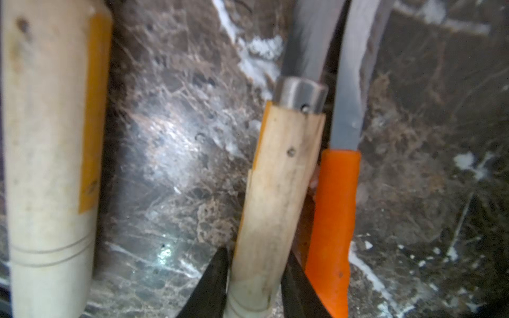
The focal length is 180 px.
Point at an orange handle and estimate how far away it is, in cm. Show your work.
Location: (327, 265)
Edge pixels: (312, 231), (352, 235)
Span in pixels = sqrt((352 - 312)**2 + (235 - 231)**2) = 40 px
True span ~ 1.6 cm
Distance from the camera = focal length * true span / span in pixels = 180 * 1.6 / 40 = 7.2 cm
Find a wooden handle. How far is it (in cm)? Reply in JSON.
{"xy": [55, 33], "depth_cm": 4.5}
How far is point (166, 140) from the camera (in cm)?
7.4
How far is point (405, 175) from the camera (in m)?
0.084
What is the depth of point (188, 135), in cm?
7.3
